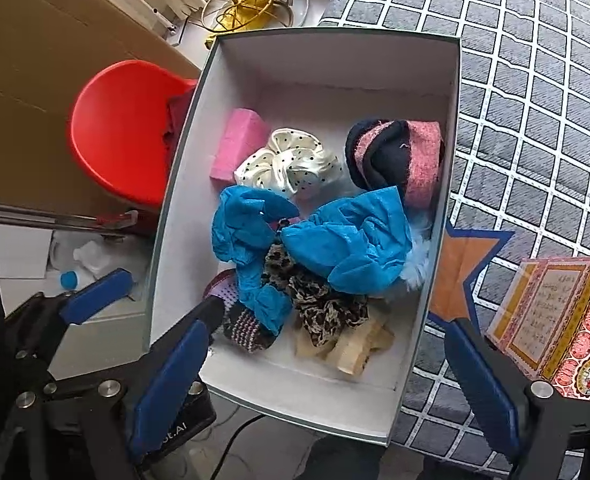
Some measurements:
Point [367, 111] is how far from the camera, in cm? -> 29.0
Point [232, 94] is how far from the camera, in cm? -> 28.9
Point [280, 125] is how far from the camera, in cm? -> 31.9
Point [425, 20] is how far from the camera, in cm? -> 27.4
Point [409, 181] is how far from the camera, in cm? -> 20.7
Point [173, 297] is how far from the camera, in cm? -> 26.9
